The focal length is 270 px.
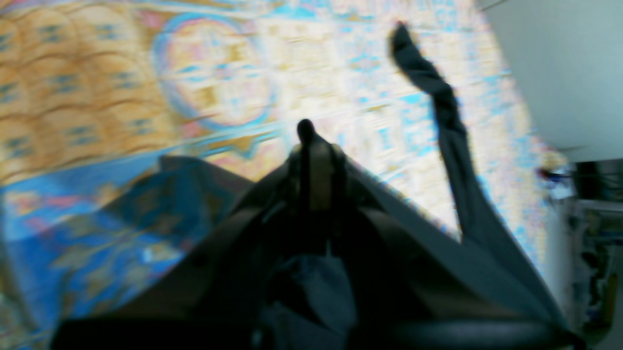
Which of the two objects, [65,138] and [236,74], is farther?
[236,74]

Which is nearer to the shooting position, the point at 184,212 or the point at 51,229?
the point at 51,229

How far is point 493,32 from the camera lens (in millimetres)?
653

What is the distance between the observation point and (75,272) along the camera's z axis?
13.6 cm

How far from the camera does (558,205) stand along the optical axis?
1004mm

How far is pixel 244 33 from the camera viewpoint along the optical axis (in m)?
0.21

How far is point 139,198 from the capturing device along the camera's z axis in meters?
0.16

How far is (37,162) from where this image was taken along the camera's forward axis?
131mm

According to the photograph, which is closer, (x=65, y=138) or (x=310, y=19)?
(x=65, y=138)

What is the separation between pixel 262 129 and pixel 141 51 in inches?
3.58

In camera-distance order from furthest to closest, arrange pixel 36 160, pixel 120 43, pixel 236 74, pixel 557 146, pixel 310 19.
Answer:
1. pixel 557 146
2. pixel 310 19
3. pixel 236 74
4. pixel 120 43
5. pixel 36 160

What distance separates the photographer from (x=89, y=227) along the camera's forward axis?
0.14 m

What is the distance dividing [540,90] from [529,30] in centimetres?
20.7

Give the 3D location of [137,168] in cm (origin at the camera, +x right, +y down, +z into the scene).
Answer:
(-10.7, -0.5, 15.8)

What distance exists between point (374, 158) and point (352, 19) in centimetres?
15.9

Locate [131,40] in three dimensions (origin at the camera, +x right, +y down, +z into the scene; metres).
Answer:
(-0.114, -0.084, 0.161)

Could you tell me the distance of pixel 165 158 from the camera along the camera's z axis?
16.8 centimetres

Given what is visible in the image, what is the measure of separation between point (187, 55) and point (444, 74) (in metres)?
0.41

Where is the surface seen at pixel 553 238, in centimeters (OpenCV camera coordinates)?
(81.0, 21.0, 89.5)

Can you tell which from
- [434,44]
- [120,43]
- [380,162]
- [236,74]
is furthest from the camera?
[434,44]

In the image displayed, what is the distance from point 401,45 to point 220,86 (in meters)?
0.27

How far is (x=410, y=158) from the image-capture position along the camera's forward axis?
1.155 ft
